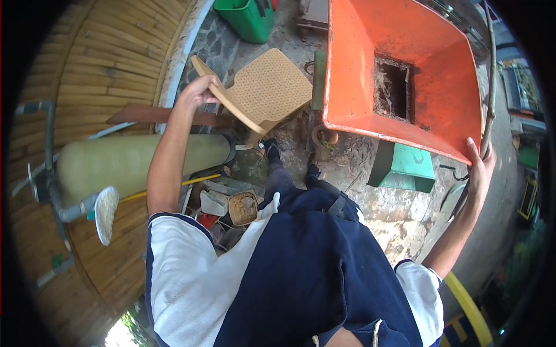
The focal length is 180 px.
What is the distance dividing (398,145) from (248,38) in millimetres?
1452

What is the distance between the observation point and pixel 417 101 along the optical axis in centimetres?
35.7

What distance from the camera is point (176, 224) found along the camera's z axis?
0.255 metres

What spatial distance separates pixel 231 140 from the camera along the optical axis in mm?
1464

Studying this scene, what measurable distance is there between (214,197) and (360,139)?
4.084 ft

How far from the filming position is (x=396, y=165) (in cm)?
47.2

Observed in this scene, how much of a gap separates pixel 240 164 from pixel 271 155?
1.046ft

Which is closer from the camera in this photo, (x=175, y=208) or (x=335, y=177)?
(x=175, y=208)

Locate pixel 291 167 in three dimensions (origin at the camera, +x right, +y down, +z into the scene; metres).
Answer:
(0.087, -0.088, 1.471)

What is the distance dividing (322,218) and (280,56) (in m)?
0.888

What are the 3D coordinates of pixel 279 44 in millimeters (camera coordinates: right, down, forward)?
(-6, -1189, 1246)

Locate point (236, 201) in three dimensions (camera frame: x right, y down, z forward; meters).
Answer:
(-0.344, 0.179, 1.344)

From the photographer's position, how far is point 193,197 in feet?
4.539

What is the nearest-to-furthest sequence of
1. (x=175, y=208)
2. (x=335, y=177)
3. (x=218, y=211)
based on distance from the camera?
(x=175, y=208)
(x=218, y=211)
(x=335, y=177)

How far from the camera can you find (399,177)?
24.38 inches

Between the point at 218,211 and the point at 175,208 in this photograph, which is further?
the point at 218,211

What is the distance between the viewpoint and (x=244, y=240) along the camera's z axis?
399 millimetres

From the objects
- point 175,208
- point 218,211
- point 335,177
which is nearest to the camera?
point 175,208

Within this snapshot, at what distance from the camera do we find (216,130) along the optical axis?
4.990ft

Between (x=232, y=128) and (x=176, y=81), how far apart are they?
0.769 meters

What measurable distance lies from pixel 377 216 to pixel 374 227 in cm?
11.0

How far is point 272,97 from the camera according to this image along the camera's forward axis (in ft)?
2.772

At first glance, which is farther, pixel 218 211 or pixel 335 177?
pixel 335 177
